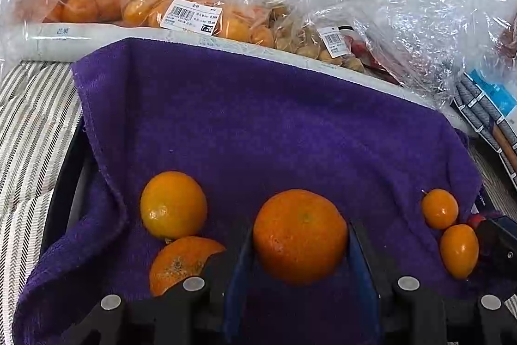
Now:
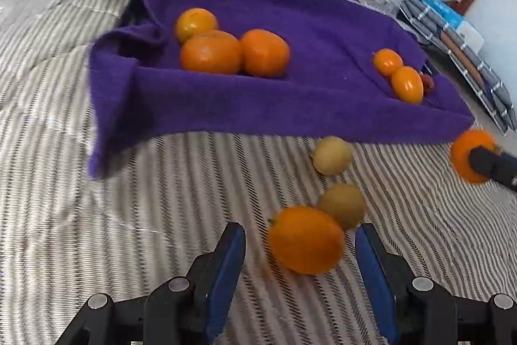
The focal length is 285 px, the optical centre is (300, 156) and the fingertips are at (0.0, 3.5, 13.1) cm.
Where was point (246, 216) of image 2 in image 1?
out of view
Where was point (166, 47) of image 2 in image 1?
[129, 236]
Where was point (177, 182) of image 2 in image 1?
out of view
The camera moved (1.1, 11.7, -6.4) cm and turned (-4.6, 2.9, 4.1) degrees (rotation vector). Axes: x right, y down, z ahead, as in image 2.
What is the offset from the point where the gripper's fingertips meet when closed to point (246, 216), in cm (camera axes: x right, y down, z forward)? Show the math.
In image 1: out of view, so can't triangulate
Depth: about 14.3 cm
Right of the camera = (x - centre x) * depth / focal length = (246 - 300) * 14.3 / 285 = -2.7 cm
Down from the camera = (y - centre y) * depth / focal length = (216 - 156) * 14.3 / 285 = 3.0 cm
Offset = (right, down, depth) - fingertips = (-2.7, 3.0, 14.3) - (0.0, 3.5, 13.1) = (-2.7, -0.5, 1.2) cm
Would closing now pinch that exact spot? maybe
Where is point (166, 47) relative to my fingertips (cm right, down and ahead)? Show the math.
In image 1: (129, 236)
Lens distortion: too large to triangulate
Depth: about 18.8 cm
Right of the camera: about -10.2 cm
Down from the camera: about -8.3 cm
Offset = (right, down, depth) - fingertips = (-10.2, -8.3, 18.8) - (0.0, 3.5, 13.1) = (-10.2, -11.8, 5.7) cm
Would closing now pinch that exact spot? no
